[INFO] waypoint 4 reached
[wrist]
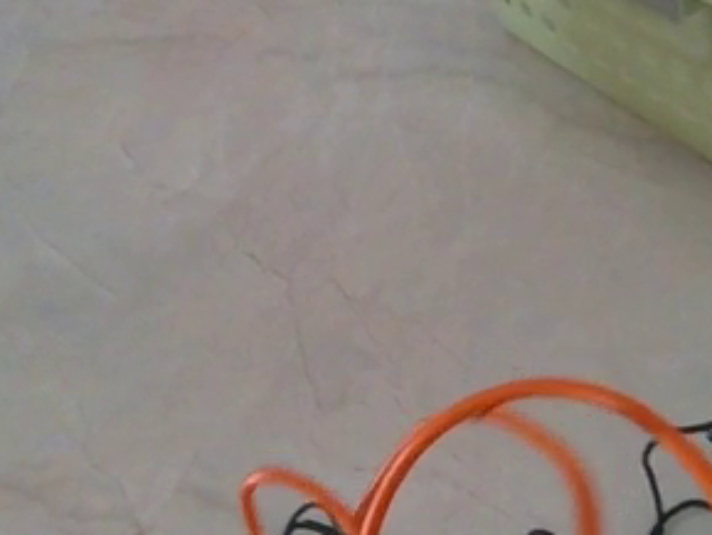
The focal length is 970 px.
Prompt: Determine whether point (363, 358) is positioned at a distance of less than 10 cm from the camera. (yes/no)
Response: no

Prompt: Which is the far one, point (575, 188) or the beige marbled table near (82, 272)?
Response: the beige marbled table near (82, 272)

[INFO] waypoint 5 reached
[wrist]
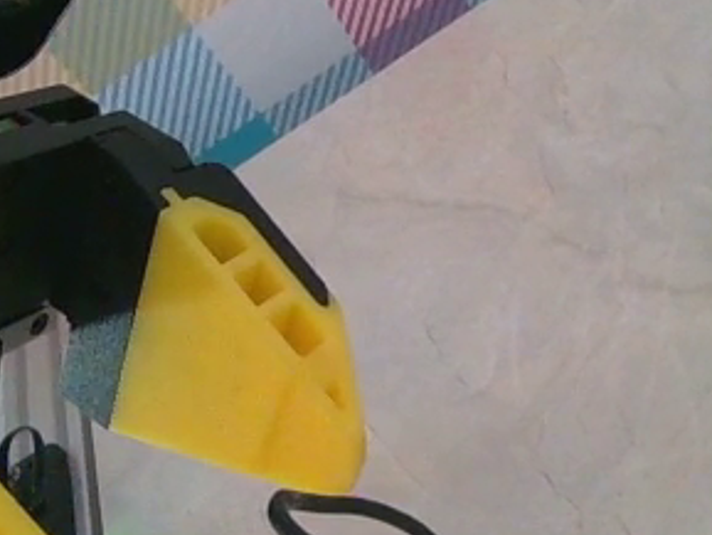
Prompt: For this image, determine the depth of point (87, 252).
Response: 19.8 cm

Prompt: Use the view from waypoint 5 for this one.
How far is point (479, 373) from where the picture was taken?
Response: 46.6 cm

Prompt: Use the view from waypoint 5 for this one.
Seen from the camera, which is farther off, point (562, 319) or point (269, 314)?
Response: point (562, 319)

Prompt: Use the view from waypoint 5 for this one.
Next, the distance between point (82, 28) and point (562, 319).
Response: 38.8 cm

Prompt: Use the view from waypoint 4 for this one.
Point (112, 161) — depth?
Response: 43.5 cm

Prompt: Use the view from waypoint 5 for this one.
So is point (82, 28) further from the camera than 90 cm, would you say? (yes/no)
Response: no

